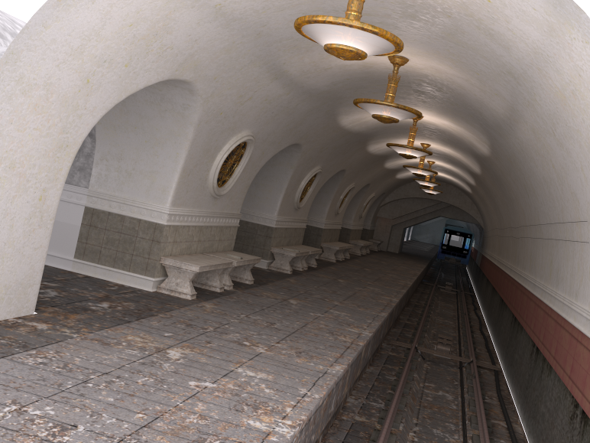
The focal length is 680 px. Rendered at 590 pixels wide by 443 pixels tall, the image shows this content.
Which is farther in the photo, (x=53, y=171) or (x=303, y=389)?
(x=53, y=171)

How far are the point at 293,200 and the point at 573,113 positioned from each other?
35.3 feet

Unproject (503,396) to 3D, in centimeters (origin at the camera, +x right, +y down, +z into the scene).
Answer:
(383, 322, 1238)

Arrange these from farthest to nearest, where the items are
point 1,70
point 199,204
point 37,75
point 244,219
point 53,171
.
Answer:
1. point 244,219
2. point 199,204
3. point 53,171
4. point 37,75
5. point 1,70

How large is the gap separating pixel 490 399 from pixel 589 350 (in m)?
5.38

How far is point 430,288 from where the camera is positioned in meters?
31.1

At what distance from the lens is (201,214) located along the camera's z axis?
11022mm

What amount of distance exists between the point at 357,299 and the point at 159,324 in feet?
21.2

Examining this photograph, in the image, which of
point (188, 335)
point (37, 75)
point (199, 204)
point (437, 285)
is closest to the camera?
point (37, 75)

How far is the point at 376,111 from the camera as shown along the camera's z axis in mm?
9401

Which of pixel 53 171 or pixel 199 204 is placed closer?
pixel 53 171

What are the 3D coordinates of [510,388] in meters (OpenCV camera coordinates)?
(4.20, 3.24, 13.08)

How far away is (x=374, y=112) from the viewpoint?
31.0 feet

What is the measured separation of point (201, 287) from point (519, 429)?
5458mm

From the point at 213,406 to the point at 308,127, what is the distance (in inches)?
343

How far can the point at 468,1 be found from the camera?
20.2 ft

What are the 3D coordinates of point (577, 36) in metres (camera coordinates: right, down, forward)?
(2.10, -1.38, 4.91)

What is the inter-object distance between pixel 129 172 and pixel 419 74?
181 inches

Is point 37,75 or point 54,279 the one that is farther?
point 54,279

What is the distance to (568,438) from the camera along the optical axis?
7.44 m

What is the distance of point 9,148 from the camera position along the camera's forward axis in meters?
6.15

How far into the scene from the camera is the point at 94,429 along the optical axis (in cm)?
452

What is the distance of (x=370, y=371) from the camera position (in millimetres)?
12212
